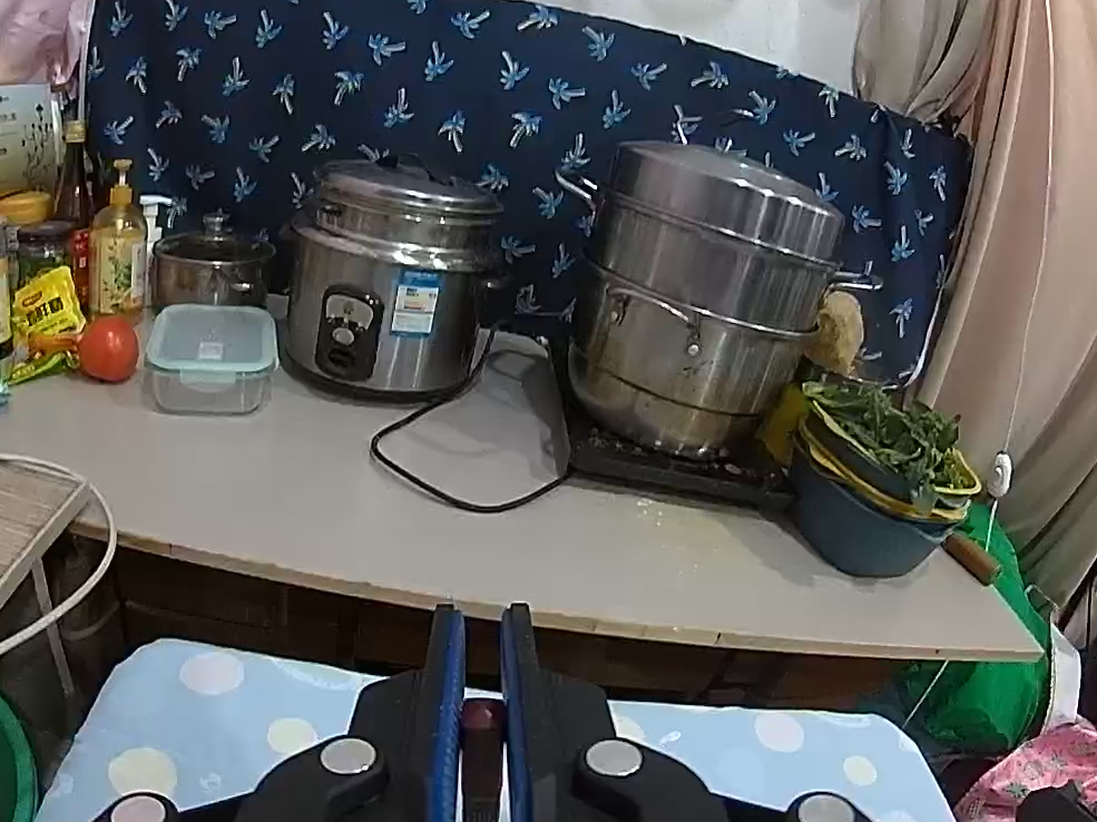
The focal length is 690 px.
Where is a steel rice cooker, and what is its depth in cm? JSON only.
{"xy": [402, 276], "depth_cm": 72.9}
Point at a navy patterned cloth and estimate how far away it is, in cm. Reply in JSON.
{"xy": [229, 86], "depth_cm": 88.9}
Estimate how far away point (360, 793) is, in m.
0.074
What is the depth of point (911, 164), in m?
0.872
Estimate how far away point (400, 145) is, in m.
0.931
